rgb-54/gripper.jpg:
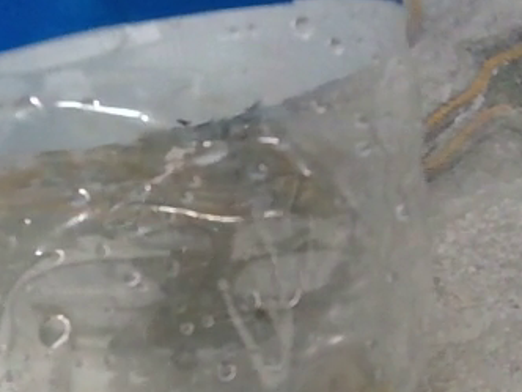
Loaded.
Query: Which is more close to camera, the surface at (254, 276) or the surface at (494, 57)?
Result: The surface at (254, 276).
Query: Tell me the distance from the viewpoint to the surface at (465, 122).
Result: 10.1 centimeters.
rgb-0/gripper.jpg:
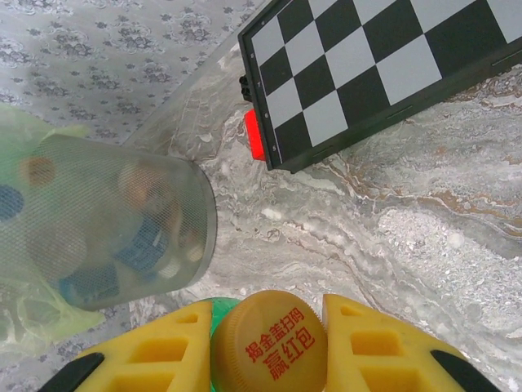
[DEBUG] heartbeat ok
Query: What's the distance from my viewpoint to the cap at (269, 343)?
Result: 7.3 centimeters.
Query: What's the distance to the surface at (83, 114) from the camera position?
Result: 61.3 centimeters.
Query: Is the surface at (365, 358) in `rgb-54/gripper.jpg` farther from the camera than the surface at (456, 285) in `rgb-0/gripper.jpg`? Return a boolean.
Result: False
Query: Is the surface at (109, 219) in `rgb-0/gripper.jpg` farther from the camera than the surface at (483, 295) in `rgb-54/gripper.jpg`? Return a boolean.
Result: True
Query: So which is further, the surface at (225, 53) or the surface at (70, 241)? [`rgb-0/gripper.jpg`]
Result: The surface at (225, 53).
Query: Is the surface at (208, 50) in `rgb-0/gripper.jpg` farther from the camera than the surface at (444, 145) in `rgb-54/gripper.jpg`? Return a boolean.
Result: True
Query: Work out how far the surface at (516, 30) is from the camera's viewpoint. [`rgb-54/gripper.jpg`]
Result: 10.1 centimeters.
